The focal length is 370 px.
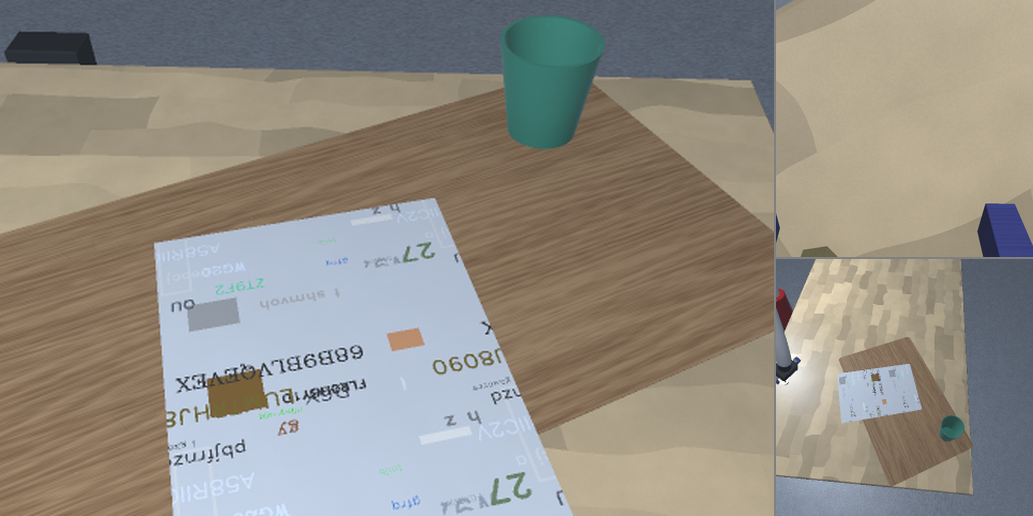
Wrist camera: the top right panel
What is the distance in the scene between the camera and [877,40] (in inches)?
4.69

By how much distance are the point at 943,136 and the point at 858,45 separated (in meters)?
0.042

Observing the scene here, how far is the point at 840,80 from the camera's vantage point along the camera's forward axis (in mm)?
122

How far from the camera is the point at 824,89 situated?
0.123 metres

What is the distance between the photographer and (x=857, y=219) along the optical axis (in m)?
0.136

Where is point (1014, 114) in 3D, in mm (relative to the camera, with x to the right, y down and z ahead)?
(37, -5, 128)

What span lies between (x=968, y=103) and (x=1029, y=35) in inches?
1.10

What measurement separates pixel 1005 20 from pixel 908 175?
0.060 m

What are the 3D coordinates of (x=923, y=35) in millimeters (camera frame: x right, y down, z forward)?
(6, -29, 119)

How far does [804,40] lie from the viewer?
0.118 metres

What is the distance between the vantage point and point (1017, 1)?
0.387 ft

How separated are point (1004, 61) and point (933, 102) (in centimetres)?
2.6

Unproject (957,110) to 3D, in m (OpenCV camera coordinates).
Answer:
(0.018, -0.006, 0.127)

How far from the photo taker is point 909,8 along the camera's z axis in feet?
0.384

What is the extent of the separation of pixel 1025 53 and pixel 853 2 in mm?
57

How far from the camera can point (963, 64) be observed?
12.2 centimetres

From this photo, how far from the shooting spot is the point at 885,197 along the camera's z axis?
134 millimetres
